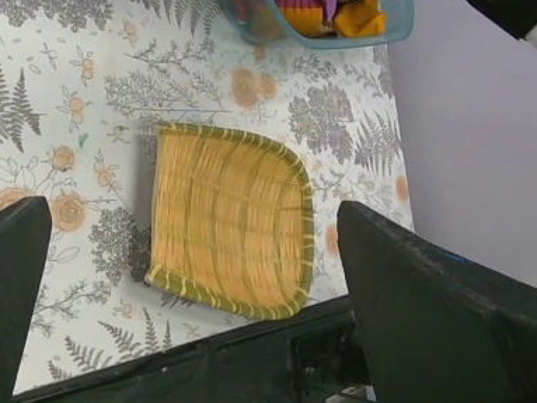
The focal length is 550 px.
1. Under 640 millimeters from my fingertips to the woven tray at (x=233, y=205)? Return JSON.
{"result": true}
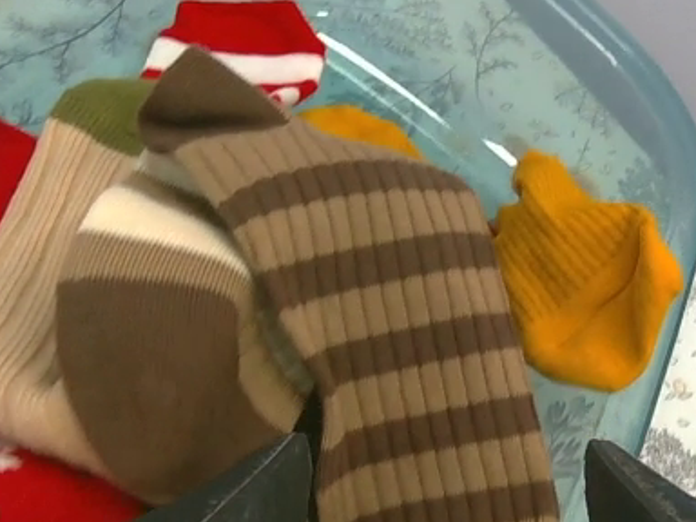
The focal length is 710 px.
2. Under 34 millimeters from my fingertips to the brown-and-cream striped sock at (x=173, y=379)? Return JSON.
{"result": false}
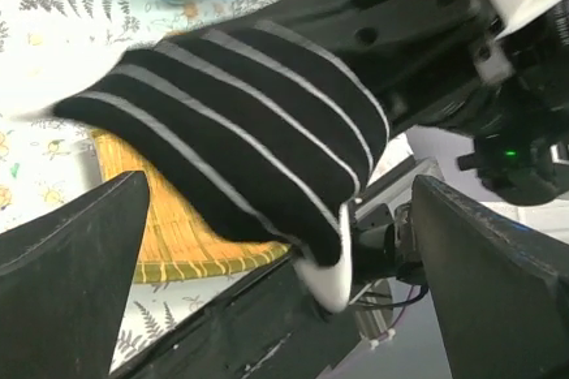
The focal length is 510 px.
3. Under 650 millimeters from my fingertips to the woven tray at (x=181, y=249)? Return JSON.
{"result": true}
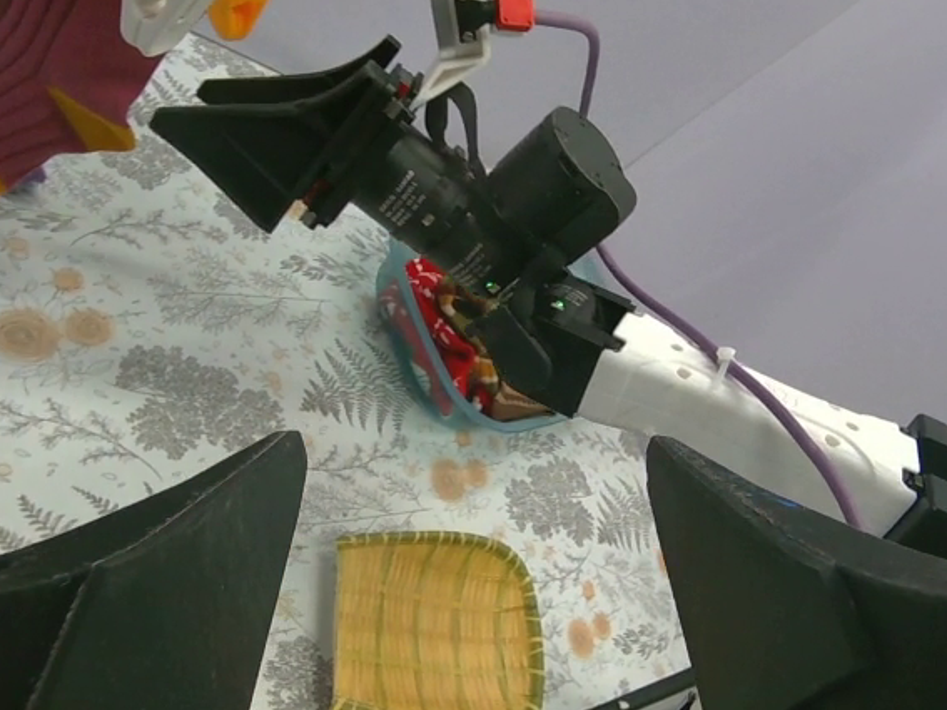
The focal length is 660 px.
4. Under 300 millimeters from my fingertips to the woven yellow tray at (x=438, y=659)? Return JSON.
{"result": false}
